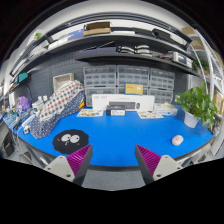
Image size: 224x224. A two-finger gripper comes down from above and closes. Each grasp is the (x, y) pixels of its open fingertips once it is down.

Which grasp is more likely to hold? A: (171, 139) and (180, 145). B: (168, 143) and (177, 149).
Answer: A

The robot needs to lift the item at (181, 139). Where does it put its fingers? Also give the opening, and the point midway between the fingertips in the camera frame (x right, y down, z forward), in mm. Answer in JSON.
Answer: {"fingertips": [[173, 137], [181, 144]], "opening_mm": 76, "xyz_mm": [357, 161, 355]}

